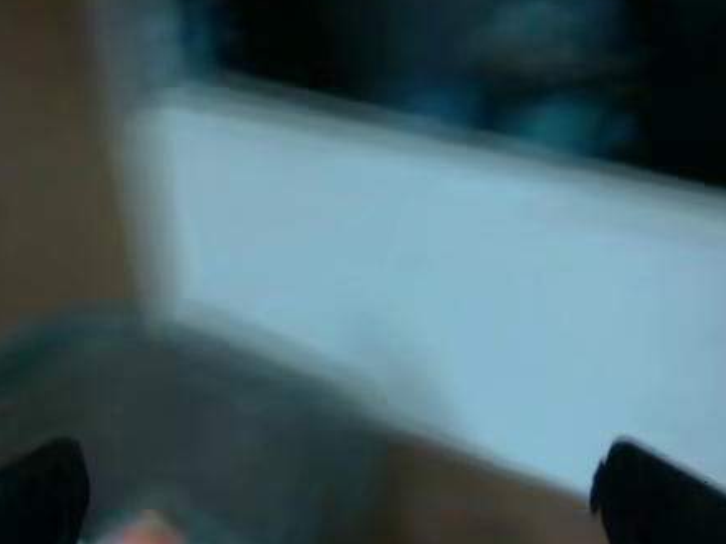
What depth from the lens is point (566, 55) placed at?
1.514 feet

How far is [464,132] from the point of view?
1.727 ft

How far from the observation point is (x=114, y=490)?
1.738 ft

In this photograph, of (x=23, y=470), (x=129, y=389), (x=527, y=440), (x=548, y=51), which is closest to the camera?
(x=23, y=470)

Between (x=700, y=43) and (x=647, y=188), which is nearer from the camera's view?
(x=700, y=43)

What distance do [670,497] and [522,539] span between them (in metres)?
0.600

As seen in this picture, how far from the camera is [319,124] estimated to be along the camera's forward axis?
1.852ft

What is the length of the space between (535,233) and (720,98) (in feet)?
0.575

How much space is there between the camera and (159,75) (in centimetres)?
61.6

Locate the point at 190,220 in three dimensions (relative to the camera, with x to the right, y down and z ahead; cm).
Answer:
(-22.1, -6.6, 67.6)

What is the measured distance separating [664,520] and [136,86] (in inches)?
26.21

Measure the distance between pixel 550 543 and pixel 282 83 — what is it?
1.918 ft

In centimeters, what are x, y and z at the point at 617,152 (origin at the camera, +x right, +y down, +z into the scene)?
(22.4, -10.5, 48.2)

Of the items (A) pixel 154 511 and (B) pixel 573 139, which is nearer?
(B) pixel 573 139

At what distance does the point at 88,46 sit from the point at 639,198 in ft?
1.858

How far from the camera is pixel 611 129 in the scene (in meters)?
0.475

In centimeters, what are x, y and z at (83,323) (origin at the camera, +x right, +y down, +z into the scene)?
(-23.5, 4.4, 43.8)

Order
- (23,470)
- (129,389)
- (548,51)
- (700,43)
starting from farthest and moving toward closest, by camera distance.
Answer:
(129,389)
(548,51)
(700,43)
(23,470)

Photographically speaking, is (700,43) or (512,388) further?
(512,388)

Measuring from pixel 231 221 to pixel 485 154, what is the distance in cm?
31.2

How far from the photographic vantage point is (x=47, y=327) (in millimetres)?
414

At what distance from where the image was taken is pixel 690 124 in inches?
17.76

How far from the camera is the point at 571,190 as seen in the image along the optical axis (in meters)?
0.487
